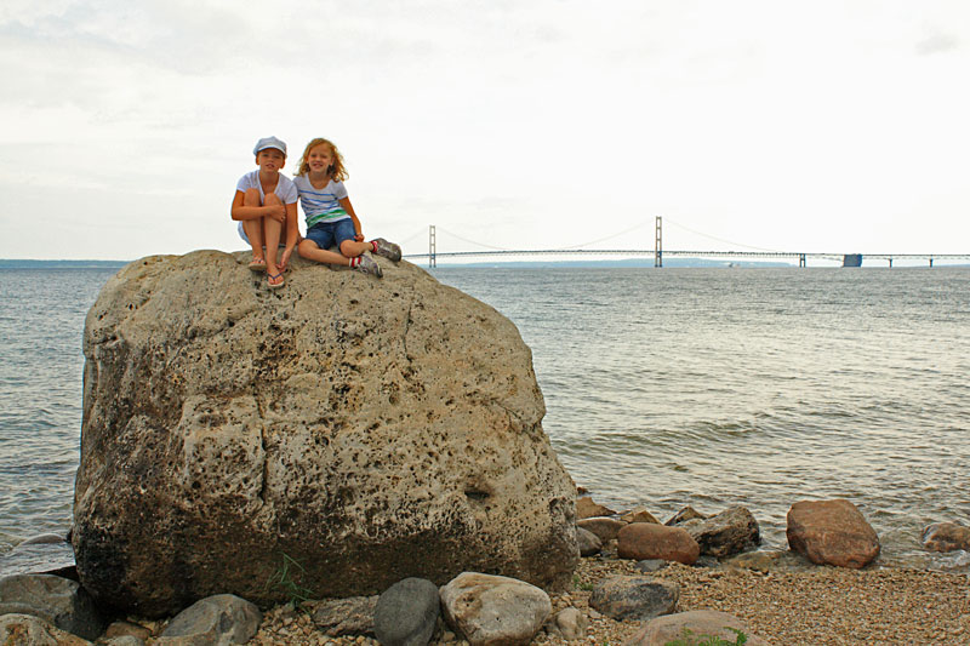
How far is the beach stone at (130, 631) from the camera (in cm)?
491.4
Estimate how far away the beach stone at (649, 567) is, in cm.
643.0
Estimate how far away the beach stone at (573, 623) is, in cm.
480.1
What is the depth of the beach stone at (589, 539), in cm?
674.2
